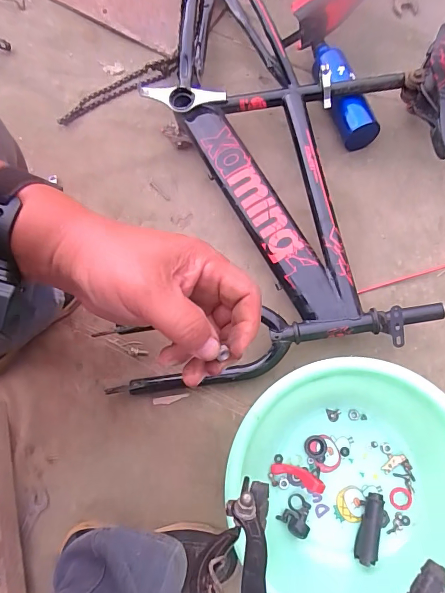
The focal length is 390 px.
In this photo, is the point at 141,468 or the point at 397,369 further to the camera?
the point at 141,468

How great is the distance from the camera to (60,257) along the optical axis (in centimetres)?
25.1

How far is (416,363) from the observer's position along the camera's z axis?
0.65 meters

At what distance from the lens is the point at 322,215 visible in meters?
0.67

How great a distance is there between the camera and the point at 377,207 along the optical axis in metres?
0.73

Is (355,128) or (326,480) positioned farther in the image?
(355,128)

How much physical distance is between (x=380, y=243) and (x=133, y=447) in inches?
22.66

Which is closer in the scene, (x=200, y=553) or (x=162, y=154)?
(x=200, y=553)

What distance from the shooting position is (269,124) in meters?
0.81

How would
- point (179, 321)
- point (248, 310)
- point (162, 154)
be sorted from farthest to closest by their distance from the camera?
1. point (162, 154)
2. point (248, 310)
3. point (179, 321)

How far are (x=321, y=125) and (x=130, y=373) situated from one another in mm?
583

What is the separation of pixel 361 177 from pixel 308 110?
0.519 ft

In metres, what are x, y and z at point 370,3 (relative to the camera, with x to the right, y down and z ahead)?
(0.295, -0.570, 0.801)

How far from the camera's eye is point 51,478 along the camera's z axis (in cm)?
65.5

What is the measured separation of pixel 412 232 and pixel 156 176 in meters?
0.51

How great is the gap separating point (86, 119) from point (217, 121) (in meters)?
0.29

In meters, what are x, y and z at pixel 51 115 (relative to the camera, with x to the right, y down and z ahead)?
(-0.348, -0.366, 0.875)

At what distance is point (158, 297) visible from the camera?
22.7 centimetres

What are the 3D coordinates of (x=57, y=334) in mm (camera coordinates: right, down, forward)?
(-288, 71, 717)

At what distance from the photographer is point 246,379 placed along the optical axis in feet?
2.15

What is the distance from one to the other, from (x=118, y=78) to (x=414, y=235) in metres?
0.69

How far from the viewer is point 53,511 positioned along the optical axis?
634 mm

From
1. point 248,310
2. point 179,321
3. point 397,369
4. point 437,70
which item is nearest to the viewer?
point 179,321
